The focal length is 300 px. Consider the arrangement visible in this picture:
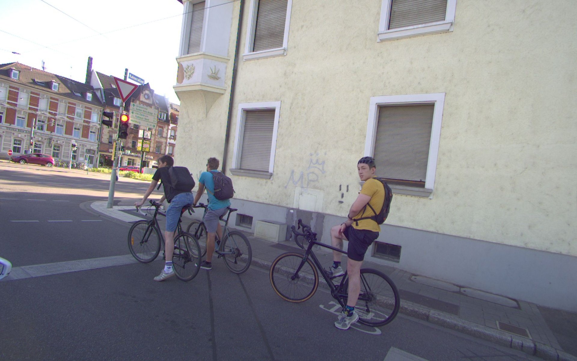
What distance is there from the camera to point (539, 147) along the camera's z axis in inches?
206

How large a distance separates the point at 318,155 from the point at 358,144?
106cm

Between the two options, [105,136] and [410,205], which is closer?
[410,205]

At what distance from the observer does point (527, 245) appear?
5.25 metres

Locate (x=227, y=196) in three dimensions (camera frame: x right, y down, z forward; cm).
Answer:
(-105, 13, 496)

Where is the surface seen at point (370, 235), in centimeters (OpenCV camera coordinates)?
(94, 52, 345)

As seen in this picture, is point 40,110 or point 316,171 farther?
point 40,110

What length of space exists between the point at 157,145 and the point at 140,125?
195 ft

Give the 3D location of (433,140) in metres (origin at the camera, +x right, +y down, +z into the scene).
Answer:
(2.96, -0.94, 6.11)

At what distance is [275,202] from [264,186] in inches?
22.1

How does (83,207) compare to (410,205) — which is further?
(83,207)

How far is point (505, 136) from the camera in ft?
18.1

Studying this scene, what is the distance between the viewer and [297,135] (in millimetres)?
7802

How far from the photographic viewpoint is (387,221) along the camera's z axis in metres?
3.51

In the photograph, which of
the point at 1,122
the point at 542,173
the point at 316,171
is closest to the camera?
the point at 542,173

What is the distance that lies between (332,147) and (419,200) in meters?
2.31

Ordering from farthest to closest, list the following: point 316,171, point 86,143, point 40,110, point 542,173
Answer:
point 86,143, point 40,110, point 316,171, point 542,173

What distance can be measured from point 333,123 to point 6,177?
61.5 ft

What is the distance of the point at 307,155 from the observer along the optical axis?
7.62 m

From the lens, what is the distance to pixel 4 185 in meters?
12.4

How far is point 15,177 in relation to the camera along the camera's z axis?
1652cm

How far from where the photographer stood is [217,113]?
9373 mm

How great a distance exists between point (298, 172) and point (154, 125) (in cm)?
651
